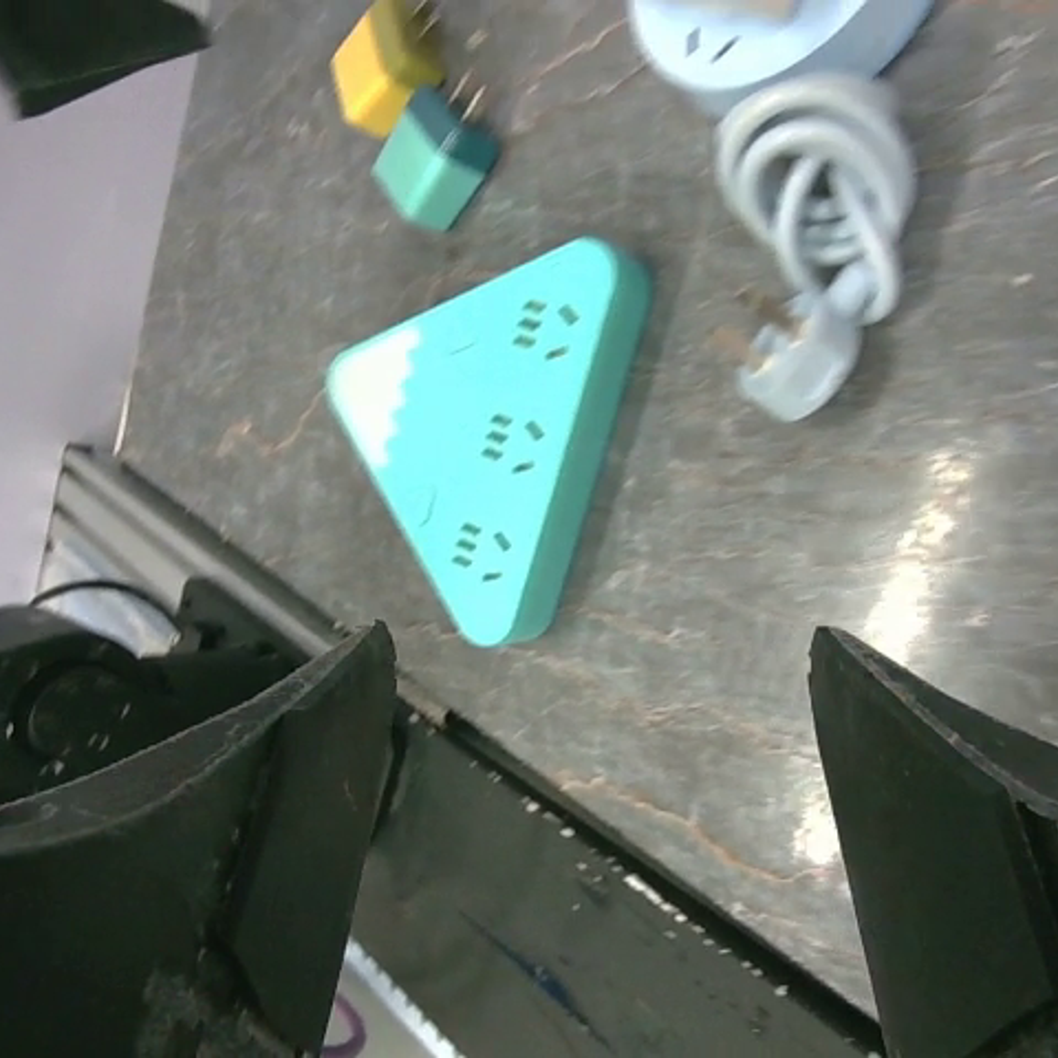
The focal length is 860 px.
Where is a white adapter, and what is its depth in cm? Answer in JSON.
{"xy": [717, 56], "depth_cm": 26.7}
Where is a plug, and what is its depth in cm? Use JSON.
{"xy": [437, 155], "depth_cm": 35.0}
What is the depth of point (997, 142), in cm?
24.6
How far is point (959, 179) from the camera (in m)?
0.252
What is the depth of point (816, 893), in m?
0.270
